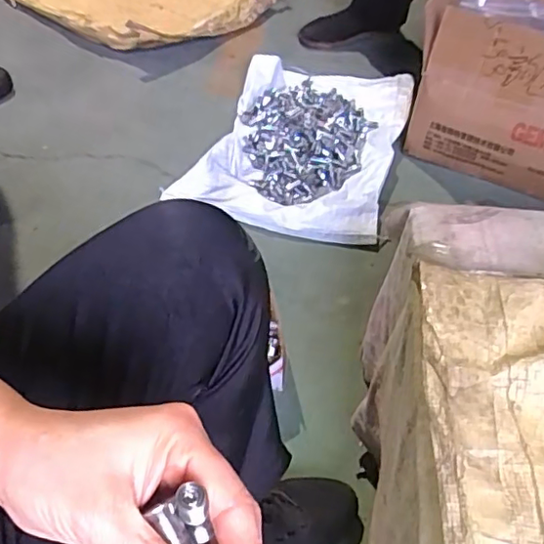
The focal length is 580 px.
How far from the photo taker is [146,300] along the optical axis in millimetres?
377

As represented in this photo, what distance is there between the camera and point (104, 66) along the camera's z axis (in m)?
1.462

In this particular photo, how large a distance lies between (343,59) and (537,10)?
1.691 feet

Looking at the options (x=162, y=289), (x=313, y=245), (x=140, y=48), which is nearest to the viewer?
(x=162, y=289)

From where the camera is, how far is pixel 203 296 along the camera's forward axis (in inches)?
15.02

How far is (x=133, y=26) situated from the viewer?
4.495 ft

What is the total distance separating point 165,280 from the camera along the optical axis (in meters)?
0.377

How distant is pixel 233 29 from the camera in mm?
1554

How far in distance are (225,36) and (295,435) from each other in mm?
1131

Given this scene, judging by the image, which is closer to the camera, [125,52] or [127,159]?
[127,159]

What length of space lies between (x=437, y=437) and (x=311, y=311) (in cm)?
50.5

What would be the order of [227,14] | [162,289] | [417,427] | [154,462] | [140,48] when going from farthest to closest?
[227,14]
[140,48]
[417,427]
[162,289]
[154,462]

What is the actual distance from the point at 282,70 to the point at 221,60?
19.7 cm

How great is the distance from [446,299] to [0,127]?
3.523ft

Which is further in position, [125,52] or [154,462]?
[125,52]

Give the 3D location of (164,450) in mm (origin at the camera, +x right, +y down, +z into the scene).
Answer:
(-41, 69, 214)

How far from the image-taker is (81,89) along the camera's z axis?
139.1 centimetres

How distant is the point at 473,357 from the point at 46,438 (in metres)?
0.335

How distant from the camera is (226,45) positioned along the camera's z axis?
1516 mm

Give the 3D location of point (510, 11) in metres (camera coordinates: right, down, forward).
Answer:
(0.424, -0.459, 1.100)

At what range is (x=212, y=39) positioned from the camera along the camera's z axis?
5.003ft

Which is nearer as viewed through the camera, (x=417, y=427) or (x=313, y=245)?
(x=417, y=427)

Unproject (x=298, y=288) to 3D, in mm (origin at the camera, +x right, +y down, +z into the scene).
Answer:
(42, 30, 936)
